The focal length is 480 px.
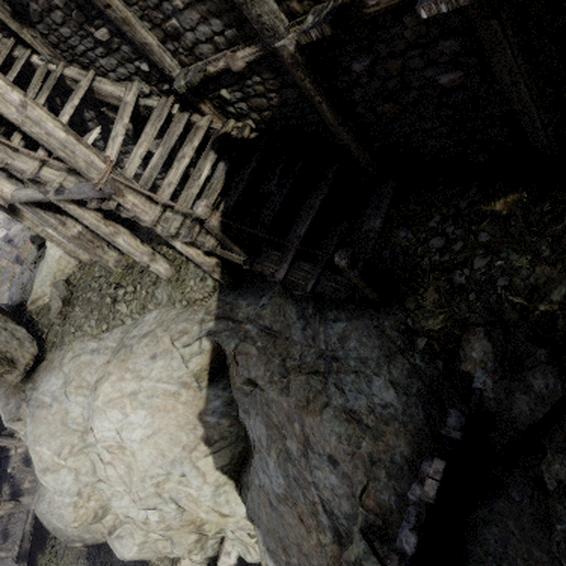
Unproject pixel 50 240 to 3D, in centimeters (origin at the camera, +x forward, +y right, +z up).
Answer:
(1365, -657, 114)

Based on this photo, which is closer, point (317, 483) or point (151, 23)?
point (317, 483)

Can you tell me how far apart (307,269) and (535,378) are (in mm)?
3547

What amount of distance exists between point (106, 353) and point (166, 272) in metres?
2.62

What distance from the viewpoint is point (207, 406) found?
31.5ft

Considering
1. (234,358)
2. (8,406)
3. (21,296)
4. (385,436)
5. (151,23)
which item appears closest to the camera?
(385,436)

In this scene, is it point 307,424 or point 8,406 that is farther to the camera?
point 8,406

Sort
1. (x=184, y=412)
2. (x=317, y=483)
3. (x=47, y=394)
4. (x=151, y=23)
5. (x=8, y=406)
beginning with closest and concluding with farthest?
(x=317, y=483), (x=151, y=23), (x=184, y=412), (x=47, y=394), (x=8, y=406)

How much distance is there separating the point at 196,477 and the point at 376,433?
4809 mm

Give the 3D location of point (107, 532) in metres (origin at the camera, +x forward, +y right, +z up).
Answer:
(12.83, -4.86, -6.93)

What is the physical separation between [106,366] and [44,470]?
3721 millimetres

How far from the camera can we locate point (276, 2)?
5.92m

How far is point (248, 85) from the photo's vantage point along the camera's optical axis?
296 inches

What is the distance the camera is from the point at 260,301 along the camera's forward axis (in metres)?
8.93

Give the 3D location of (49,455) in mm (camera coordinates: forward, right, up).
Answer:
(12050, -6037, -4468)

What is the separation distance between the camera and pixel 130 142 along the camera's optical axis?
10.9 m

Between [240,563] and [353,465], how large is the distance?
6.95 m

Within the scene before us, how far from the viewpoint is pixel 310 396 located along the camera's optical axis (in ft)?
23.3

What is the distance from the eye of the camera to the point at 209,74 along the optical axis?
756 centimetres

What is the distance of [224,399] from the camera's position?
31.0 feet

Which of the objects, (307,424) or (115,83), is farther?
(115,83)

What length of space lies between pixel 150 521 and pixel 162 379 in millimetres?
3964

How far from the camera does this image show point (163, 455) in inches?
389
